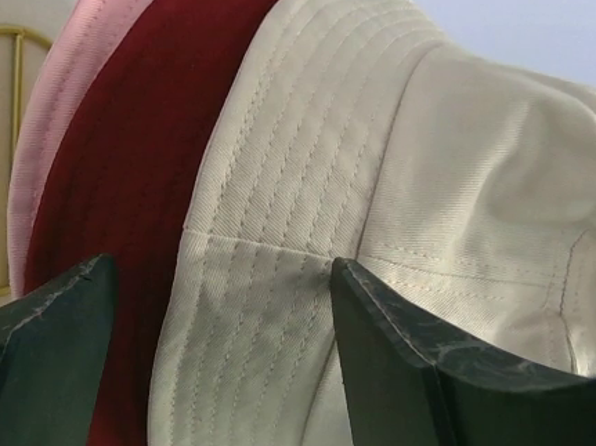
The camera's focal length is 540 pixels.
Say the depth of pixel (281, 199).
152 millimeters
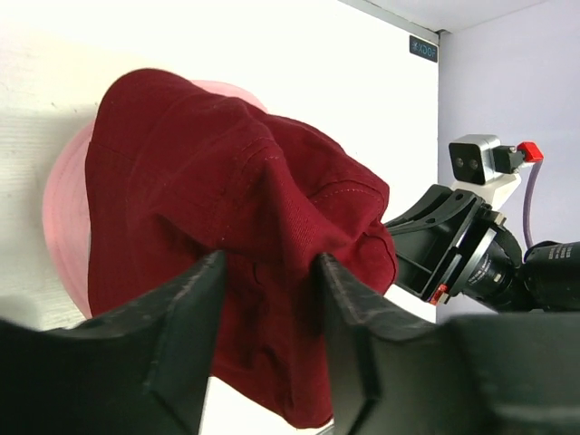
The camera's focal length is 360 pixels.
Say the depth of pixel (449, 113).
802 millimeters
